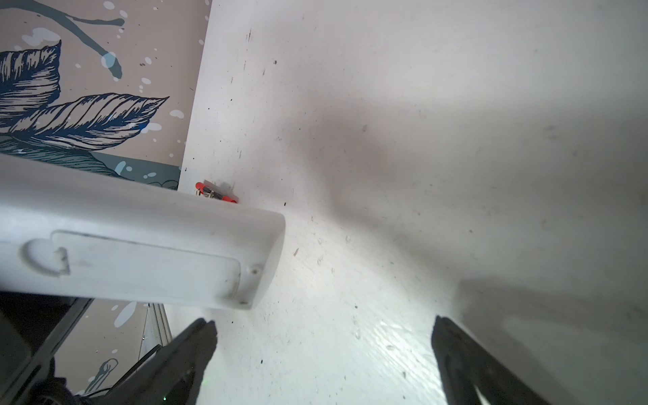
Of the spot at pixel (313,332) and the closed battery cover @ (139,259), which is a longer way from the camera?
Answer: the spot at pixel (313,332)
Of the spot at pixel (579,380) and the spot at pixel (382,127), which is a longer way from the camera?
Answer: the spot at pixel (382,127)
Of the spot at pixel (66,108) and the spot at pixel (180,12), which is a longer way from the camera?
Answer: the spot at pixel (180,12)
Of the spot at pixel (528,35) and the spot at pixel (409,13), which is a longer way from the camera?
Answer: the spot at pixel (409,13)
